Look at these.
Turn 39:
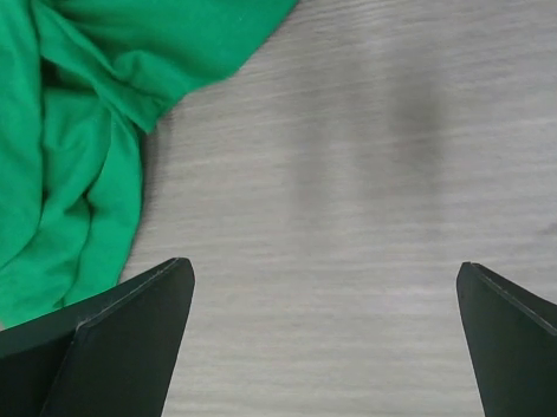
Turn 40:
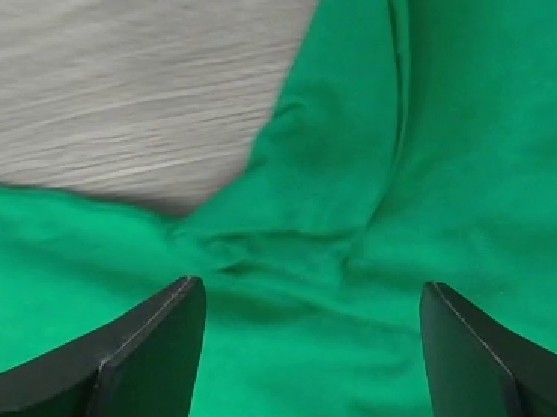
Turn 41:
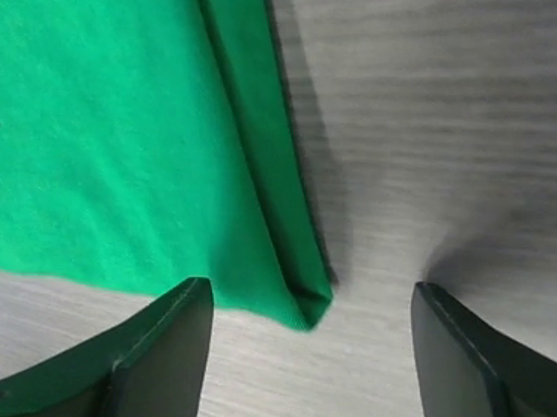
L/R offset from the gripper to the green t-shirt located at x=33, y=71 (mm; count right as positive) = -80
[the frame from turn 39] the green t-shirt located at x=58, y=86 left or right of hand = left
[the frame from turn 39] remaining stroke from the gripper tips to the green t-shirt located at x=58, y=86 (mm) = 116
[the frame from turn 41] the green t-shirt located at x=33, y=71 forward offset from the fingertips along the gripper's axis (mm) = 59
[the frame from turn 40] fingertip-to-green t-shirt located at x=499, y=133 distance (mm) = 84
